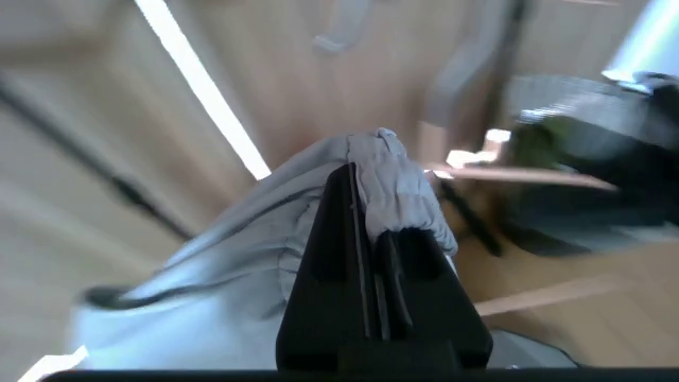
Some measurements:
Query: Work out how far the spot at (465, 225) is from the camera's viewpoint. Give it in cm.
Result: Roughly 124.8 cm
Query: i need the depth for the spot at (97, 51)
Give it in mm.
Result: Roughly 558 mm
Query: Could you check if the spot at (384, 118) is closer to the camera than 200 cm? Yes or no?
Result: Yes
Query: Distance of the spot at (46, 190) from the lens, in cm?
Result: Roughly 65.0 cm
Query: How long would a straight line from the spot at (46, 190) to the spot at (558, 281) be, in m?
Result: Roughly 1.378 m
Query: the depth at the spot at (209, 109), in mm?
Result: Roughly 669 mm
